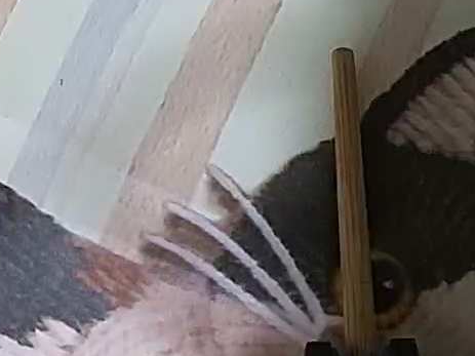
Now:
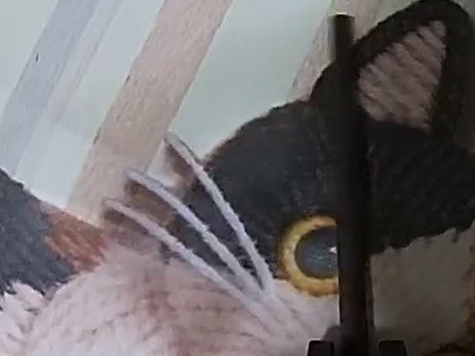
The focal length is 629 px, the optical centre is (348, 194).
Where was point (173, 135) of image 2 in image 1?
[216, 168]
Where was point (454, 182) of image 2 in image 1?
out of view
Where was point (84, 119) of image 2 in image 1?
[117, 148]
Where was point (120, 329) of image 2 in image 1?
out of view
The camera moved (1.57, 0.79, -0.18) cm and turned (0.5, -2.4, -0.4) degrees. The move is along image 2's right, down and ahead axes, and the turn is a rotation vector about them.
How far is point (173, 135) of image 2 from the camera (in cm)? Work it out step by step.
In image 1: (216, 168)
Lens distortion: too large to triangulate
Estimated depth ≈ 13.4 cm
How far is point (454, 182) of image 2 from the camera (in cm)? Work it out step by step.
In image 1: out of view, so can't triangulate
Estimated depth ≈ 13.1 cm
